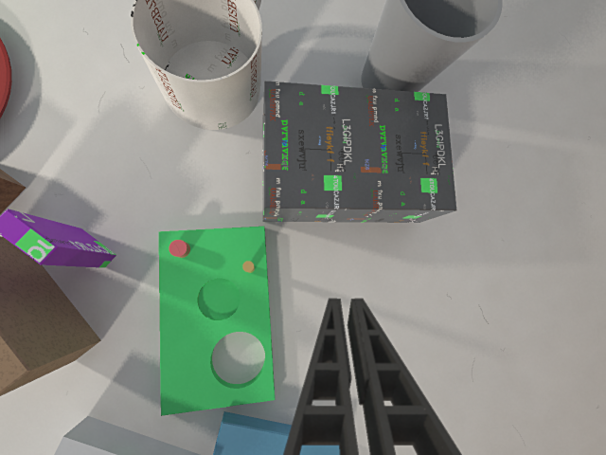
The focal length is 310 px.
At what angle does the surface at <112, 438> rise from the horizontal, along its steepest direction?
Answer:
90 degrees.
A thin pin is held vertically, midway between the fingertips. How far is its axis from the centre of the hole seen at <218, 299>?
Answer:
6.4 cm.
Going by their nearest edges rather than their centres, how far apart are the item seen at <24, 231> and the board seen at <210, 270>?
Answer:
3.1 cm.
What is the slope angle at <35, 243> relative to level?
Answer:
0 degrees.
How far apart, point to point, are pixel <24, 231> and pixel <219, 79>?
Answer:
13.4 cm.
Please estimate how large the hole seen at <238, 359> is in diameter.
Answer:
3.8 cm.
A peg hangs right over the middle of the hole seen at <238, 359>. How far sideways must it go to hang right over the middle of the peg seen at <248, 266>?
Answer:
6.4 cm.
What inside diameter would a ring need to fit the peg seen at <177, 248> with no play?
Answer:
1.2 cm.
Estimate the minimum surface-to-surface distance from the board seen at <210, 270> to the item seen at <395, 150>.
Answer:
0.5 cm.
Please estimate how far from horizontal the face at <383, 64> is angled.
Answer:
83 degrees.
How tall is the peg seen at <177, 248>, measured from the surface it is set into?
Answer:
1.2 cm.
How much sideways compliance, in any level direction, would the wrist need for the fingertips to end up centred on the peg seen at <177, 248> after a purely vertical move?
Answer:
9.7 cm.
